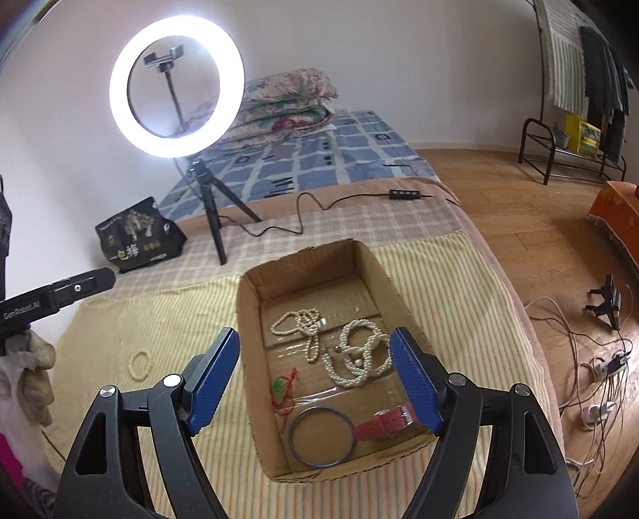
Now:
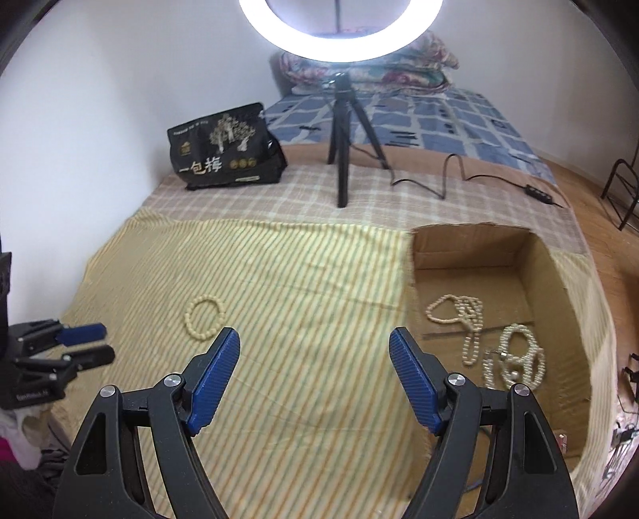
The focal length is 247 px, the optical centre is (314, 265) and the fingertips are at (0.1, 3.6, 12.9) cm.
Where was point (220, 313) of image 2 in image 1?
[149, 360]
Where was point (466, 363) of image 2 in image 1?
[309, 360]
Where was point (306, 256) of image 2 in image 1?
[196, 309]
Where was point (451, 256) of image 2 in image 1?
[290, 282]
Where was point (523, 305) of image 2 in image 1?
[366, 302]
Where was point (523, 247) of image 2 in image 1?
[355, 255]
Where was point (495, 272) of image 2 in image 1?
[336, 282]
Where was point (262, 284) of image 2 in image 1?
[171, 334]
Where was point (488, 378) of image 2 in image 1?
[330, 369]
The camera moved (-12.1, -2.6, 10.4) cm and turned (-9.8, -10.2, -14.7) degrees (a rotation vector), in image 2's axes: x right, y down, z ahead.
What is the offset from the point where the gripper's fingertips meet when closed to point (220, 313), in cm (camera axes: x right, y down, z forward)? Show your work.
In image 1: (149, 360)
Lens distortion: too large to triangulate
Depth by eye ≈ 26.8 cm
Right of the camera ≈ -10.9 cm
Down from the camera ≈ 5.5 cm
Offset = (right, down, depth) − fingertips = (-10.9, 5.5, 26.8) − (0.1, 3.6, 12.9) = (-11.0, 1.9, 13.9) cm
Is that point where the fingertips would close? no
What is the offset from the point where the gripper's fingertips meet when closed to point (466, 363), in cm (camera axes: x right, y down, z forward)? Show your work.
In image 1: (309, 360)
Lens distortion: too large to triangulate
Depth by eye ≈ 18.6 cm
Right of the camera ≈ 14.3 cm
Down from the camera ≈ 9.1 cm
Offset = (right, down, depth) − fingertips = (14.3, 9.1, 18.6) − (0.1, 3.6, 12.9) = (14.2, 5.5, 5.7) cm
Is that point where the fingertips would close? no
